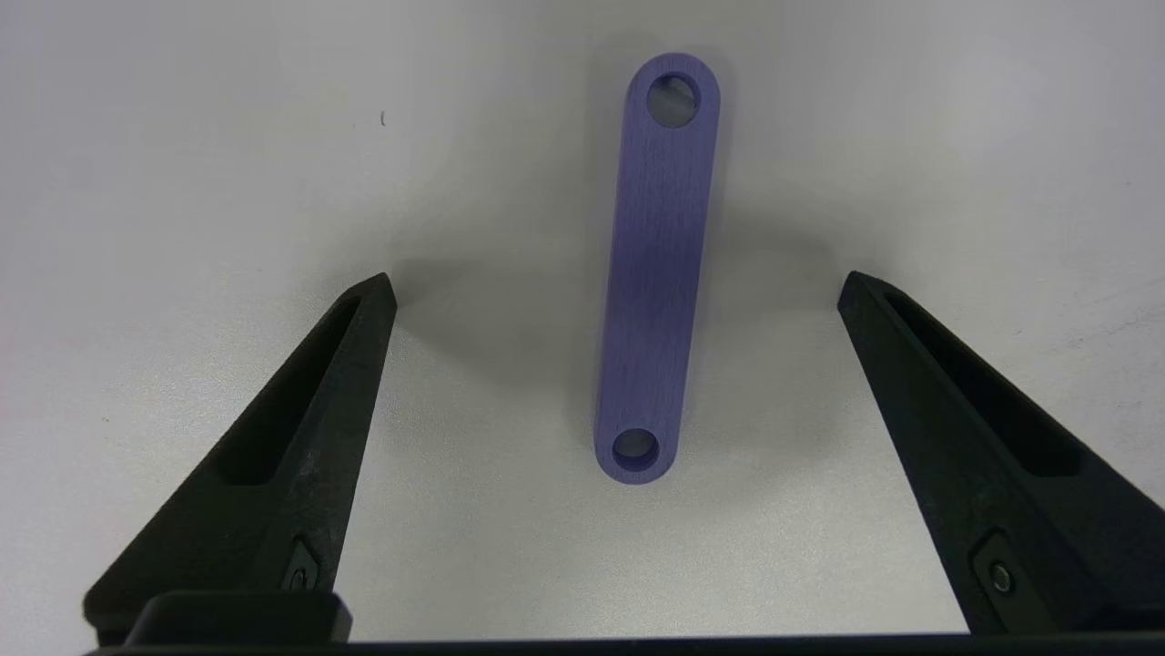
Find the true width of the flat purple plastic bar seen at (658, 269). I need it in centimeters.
About 1.8 centimeters
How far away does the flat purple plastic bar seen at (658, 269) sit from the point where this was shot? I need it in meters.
About 0.118 meters
